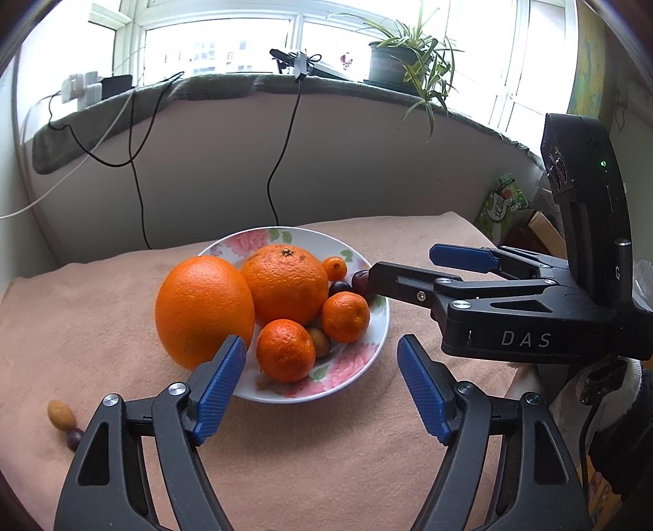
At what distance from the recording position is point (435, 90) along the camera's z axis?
290 mm

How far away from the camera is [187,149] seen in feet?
1.008

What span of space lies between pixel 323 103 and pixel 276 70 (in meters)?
0.419

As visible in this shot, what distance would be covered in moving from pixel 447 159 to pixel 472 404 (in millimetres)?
609

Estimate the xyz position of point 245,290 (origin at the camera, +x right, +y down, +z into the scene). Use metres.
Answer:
(-0.046, 0.011, 0.146)

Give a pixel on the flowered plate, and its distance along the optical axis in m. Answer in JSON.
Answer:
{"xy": [369, 347], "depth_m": 0.174}

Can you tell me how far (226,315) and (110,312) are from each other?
0.567ft

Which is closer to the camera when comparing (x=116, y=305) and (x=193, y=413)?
(x=193, y=413)

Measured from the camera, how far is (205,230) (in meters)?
0.408

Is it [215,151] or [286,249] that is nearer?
[286,249]

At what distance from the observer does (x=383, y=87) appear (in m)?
0.400

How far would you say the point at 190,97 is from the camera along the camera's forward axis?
0.841 feet

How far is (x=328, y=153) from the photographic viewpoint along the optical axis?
40.7 cm

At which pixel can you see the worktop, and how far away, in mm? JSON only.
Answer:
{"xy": [327, 458], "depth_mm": 135}

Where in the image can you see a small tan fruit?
(60, 415)

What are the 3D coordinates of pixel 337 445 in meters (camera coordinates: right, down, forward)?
(0.011, 0.119, 0.142)

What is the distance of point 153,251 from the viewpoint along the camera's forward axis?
0.255 m

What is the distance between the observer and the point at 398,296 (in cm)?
12.4

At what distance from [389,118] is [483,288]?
435 mm

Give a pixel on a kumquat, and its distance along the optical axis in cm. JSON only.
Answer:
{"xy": [336, 268], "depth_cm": 21.7}
